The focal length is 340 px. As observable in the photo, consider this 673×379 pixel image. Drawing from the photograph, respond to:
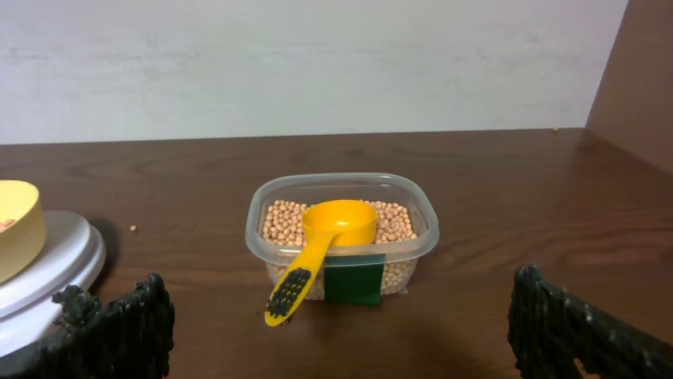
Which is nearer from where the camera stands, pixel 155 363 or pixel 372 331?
pixel 155 363

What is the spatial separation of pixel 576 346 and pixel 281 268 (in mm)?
213

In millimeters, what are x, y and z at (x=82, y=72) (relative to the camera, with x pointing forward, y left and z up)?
(530, 393, 181)

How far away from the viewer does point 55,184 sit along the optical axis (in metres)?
0.480

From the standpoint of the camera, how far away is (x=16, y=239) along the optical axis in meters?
0.261

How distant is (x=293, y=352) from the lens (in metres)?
0.260

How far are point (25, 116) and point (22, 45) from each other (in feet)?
0.378

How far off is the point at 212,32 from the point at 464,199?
0.440 meters

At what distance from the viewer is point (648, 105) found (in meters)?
0.526

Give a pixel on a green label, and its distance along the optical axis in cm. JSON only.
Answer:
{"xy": [352, 283], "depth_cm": 27.9}

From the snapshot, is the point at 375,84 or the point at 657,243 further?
the point at 375,84

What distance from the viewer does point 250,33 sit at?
52.4 cm

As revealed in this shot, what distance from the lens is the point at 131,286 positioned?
0.315 m

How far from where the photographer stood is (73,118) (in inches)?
22.19

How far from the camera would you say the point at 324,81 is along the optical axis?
0.570m

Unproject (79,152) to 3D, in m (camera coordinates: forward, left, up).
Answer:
(0.570, 0.428, 0.060)

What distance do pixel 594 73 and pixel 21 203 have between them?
2.743ft

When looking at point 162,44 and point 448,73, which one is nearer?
point 162,44
